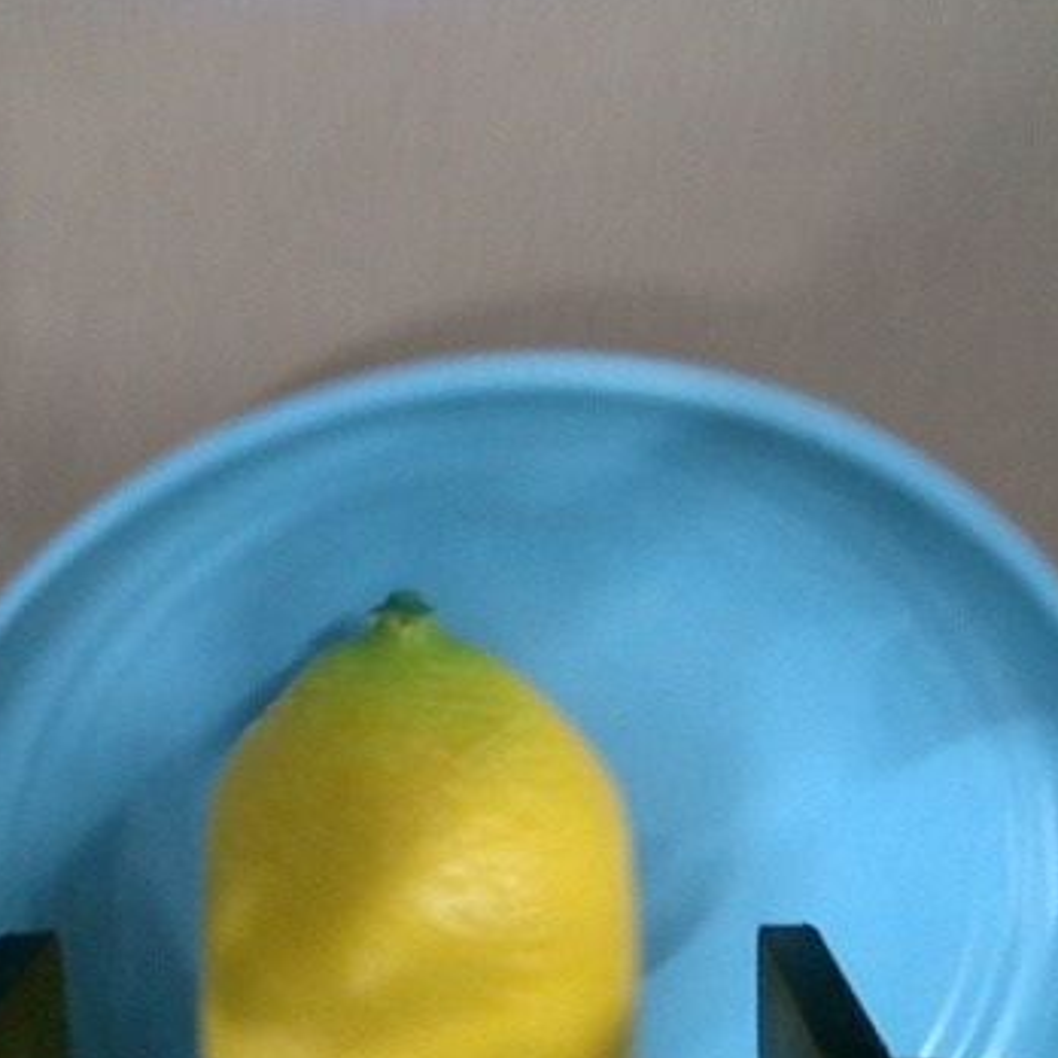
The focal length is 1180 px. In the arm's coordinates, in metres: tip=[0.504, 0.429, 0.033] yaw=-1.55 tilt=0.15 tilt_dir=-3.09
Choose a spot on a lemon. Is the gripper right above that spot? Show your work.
Lemon: at (421, 968)
Going straight down, the gripper lands at: (416, 943)
Offset right in the image: about 0.002 m
Offset up in the image: about 0.011 m, ignoring height (the point only appears below the landing spot because of the viewpoint)
Image right, in the arm's axes = (cos(yaw), sin(yaw)) = (cos(-1.55), sin(-1.55)) = (0.021, -1.000)
Image up, in the arm's axes = (-sin(yaw), cos(yaw)) = (1.000, 0.021)
Move = offset right * image right + offset up * image up = 0.002 * (0.021, -1.000) + 0.011 * (1.000, 0.021) = (0.011, -0.002) m
Target = tip + move = (0.504, 0.429) + (0.011, -0.002) = (0.515, 0.427) m
Length of the move = sqrt(0.011^2 + (-0.002)^2) = 0.011 m
Lined up (within 0.02 m)? 0.011 < 0.02, so yes
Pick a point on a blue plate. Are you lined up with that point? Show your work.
Blue plate: at (861, 715)
Going straight down, the gripper lands at: (416, 943)
Offset right in the image: about 0.068 m
Offset up in the image: about 0.023 m
Image right, in the arm's axes = (cos(yaw), sin(yaw)) = (cos(-1.55), sin(-1.55)) = (0.021, -1.000)
Image up, in the arm's axes = (-sin(yaw), cos(yaw)) = (1.000, 0.021)
Move = offset right * image right + offset up * image up = 0.068 * (0.021, -1.000) + 0.023 * (1.000, 0.021) = (0.024, -0.068) m
Target = tip + move = (0.504, 0.429) + (0.024, -0.068) = (0.528, 0.361) m
Length of the move = sqrt(0.024^2 + (-0.068)^2) = 0.072 m
Lined up (within 0.02 m)? 0.072 >= 0.02, so no
